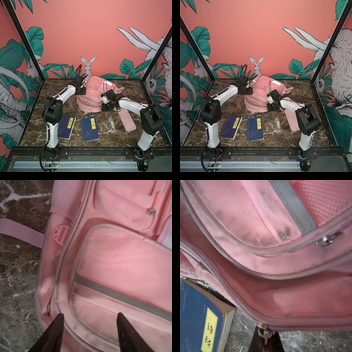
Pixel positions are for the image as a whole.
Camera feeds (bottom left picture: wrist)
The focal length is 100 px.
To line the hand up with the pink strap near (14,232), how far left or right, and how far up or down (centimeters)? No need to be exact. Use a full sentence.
To point right at the pink strap near (14,232), I need to shift 13 centimetres left and 6 centimetres up.

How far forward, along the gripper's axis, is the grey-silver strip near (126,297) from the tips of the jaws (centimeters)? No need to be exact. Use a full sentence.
The approach depth from the fingertips to the grey-silver strip near (126,297) is about 3 centimetres.

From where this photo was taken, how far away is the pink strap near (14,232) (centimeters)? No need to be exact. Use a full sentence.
The pink strap near (14,232) appears at a camera distance of 17 centimetres.

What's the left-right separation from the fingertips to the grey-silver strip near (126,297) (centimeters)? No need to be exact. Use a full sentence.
Measured sideways from the fingers, the position of the grey-silver strip near (126,297) is 5 centimetres right.

